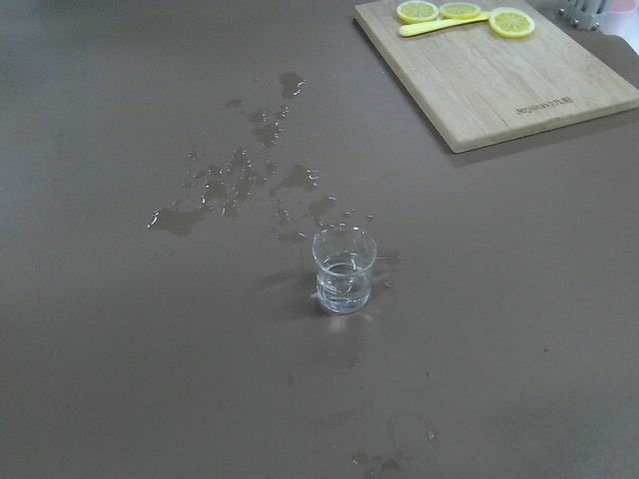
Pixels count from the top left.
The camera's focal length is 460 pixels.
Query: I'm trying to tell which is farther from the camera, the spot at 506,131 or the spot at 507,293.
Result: spot at 506,131
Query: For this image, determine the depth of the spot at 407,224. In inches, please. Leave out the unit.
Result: 17.5
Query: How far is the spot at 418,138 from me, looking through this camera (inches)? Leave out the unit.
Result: 20.5
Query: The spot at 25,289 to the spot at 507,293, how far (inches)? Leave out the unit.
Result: 16.8
